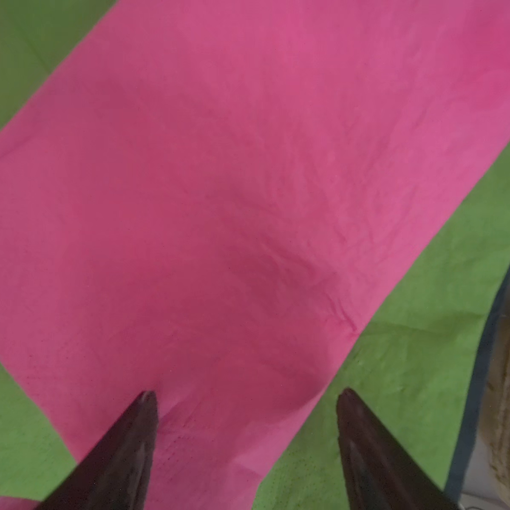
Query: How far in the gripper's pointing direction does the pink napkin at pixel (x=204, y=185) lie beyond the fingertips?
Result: Roughly 34 mm.
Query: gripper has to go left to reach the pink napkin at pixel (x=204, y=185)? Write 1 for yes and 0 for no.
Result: 1
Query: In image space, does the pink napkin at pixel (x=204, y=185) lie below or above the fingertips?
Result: Above.
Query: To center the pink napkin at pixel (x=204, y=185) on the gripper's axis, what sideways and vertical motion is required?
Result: Left by 14 mm, then up by 61 mm.
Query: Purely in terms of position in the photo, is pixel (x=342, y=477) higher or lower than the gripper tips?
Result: Lower.
